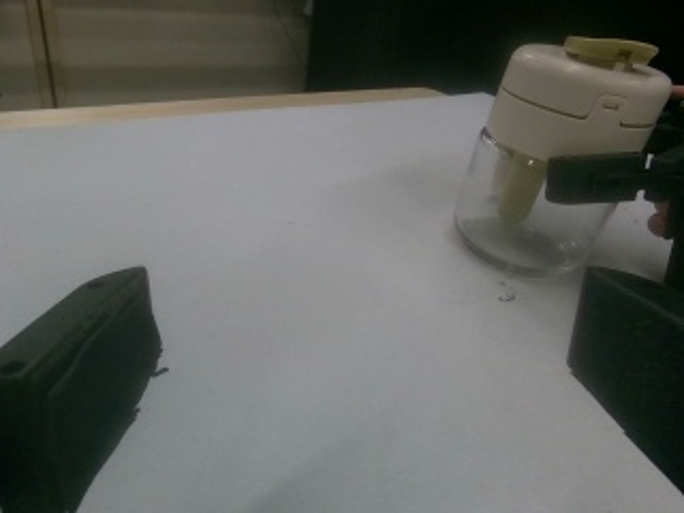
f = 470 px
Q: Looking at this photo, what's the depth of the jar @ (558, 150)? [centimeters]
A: 24.4
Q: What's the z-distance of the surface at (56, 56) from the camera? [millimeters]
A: 1230
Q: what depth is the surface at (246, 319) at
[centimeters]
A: 20.6
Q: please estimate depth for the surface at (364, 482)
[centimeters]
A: 15.5
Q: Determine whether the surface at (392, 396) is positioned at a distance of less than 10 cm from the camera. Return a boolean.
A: False
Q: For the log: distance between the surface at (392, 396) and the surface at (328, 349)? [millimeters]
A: 34
